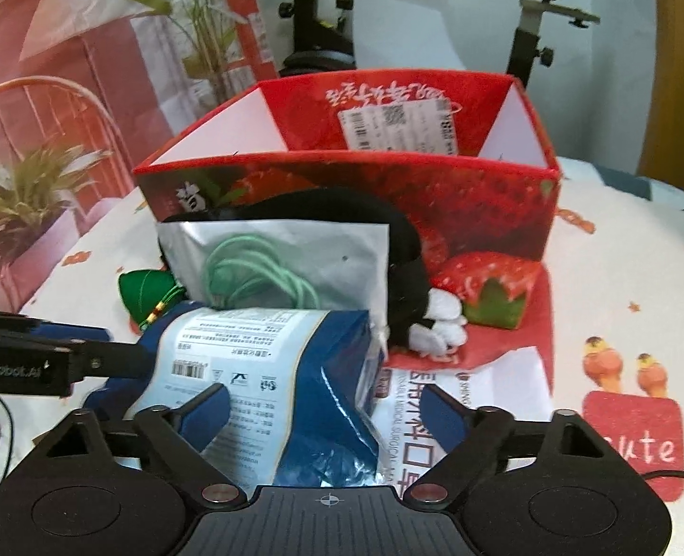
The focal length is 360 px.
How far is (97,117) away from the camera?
43.2cm

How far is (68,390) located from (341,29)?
38.72 inches

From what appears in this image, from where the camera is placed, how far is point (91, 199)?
0.464 meters

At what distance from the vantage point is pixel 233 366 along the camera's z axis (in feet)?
0.534

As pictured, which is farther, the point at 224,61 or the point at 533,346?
the point at 224,61

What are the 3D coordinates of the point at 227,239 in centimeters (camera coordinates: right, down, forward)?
(-6.7, -2.3, 20.2)

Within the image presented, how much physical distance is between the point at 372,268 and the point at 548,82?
43.92 inches

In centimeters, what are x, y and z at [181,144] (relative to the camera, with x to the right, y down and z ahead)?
(-14.6, -12.6, 28.7)

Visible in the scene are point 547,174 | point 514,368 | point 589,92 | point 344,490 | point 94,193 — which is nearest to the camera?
point 344,490

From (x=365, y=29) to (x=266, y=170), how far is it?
81.1 centimetres

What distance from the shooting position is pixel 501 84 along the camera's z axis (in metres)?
0.295

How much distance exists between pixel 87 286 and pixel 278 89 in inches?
13.31

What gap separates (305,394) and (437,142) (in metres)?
0.322

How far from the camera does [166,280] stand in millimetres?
241

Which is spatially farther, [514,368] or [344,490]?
[514,368]

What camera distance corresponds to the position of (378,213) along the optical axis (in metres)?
0.174

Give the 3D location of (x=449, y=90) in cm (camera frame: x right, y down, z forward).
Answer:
(11.2, -19.6, 32.1)

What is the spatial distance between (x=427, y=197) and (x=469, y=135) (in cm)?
22.0

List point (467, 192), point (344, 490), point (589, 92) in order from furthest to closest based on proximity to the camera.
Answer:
point (589, 92) → point (467, 192) → point (344, 490)

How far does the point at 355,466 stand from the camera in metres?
0.130

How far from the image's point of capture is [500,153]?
0.893 ft

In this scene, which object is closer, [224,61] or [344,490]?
[344,490]

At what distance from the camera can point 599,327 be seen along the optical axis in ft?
0.714
